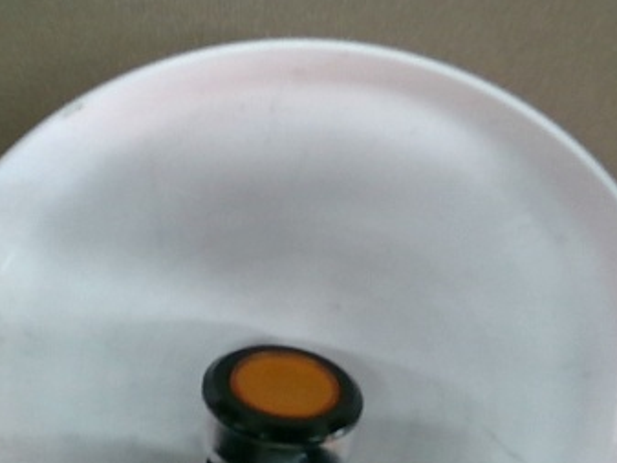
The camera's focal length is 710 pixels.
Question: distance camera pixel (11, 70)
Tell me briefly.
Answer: Pixel (11, 70) has a depth from the camera of 16.3 centimeters.

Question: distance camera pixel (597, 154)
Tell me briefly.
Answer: Pixel (597, 154) has a depth from the camera of 17.0 centimeters.

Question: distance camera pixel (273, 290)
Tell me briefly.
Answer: Pixel (273, 290) has a depth from the camera of 17.1 centimeters.

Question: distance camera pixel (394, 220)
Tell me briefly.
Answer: Pixel (394, 220) has a depth from the camera of 16.6 centimeters.

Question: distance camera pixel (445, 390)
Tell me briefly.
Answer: Pixel (445, 390) has a depth from the camera of 17.8 centimeters.

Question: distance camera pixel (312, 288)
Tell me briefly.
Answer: Pixel (312, 288) has a depth from the camera of 17.1 centimeters.

